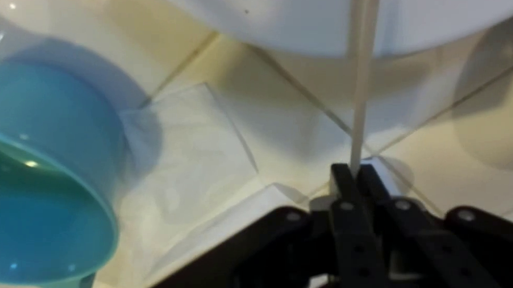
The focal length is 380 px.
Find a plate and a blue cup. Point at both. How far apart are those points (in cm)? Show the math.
Plate: at (284, 19), depth ≈ 14.3 cm
Blue cup: at (49, 100), depth ≈ 14.9 cm
Offset in the image plane ≈ 9.6 cm
Depth offset = 14.9 − 14.3 = 0.6 cm
Distance = √(offset in the image plane² + depth offset²) = √(9.6² + 0.6²) = 9.6 cm
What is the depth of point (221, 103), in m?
0.195
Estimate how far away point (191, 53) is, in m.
0.176
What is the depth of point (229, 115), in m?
0.201
